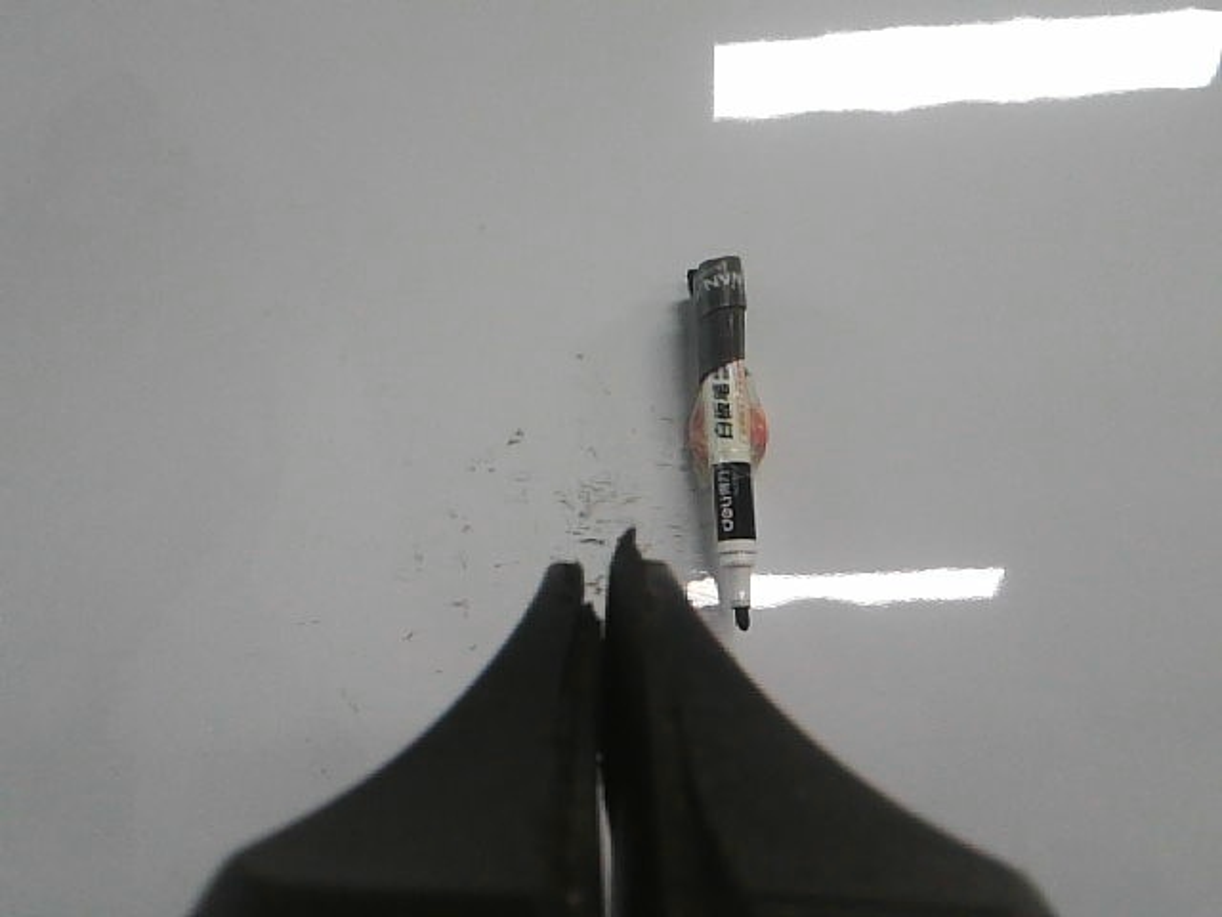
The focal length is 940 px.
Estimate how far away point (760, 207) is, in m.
0.385
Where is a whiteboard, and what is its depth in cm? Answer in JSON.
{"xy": [289, 287], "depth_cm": 38.0}
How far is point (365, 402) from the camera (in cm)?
36.9
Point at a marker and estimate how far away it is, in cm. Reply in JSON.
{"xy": [724, 446], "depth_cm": 33.7}
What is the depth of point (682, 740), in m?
0.074
